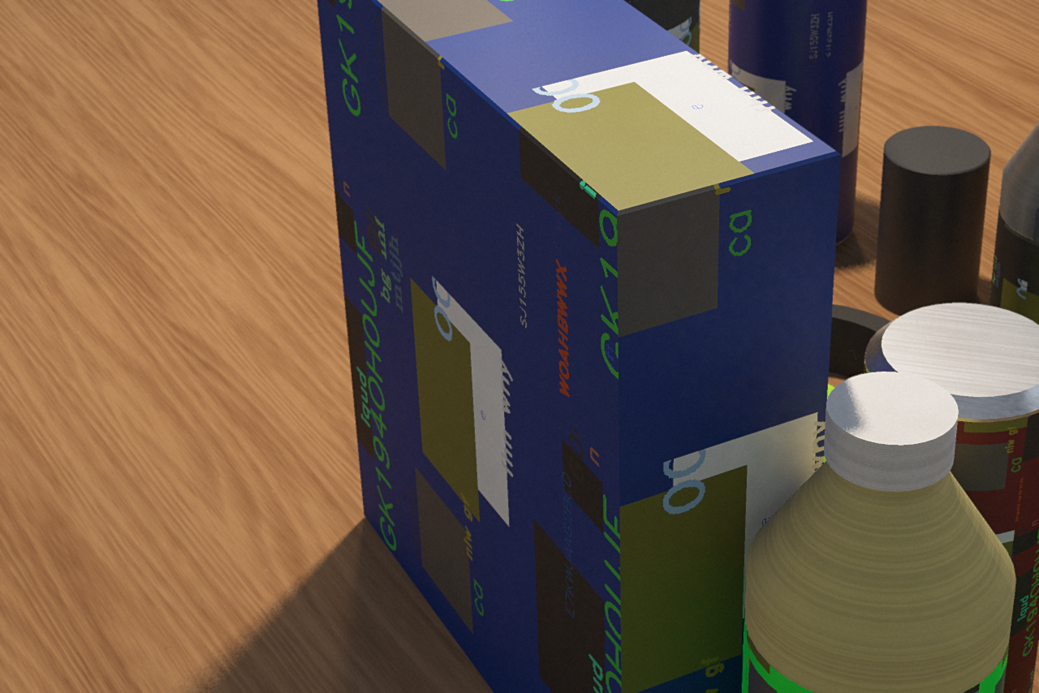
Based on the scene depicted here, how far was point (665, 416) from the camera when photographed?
0.497m

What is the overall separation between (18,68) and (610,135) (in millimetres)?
605

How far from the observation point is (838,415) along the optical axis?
0.479 metres

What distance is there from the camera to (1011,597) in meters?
0.496

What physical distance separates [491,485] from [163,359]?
252 mm

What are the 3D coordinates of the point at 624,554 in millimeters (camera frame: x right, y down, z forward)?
(26, 51, 513)

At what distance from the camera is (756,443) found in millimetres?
515

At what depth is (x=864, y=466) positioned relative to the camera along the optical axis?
1.558 feet

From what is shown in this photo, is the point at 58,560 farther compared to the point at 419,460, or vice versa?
the point at 58,560

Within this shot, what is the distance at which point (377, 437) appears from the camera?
2.201 ft

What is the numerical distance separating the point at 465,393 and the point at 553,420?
6.0cm

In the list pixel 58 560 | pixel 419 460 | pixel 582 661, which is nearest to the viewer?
pixel 582 661

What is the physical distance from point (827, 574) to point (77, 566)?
30.2 cm

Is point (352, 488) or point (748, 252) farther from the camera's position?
point (352, 488)

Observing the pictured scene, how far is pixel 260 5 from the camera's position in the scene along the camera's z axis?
3.557 ft

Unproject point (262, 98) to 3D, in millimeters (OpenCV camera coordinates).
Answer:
(-122, -117, 990)

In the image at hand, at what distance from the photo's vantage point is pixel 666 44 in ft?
1.756

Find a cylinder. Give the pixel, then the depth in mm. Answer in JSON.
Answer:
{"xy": [931, 217], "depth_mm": 780}
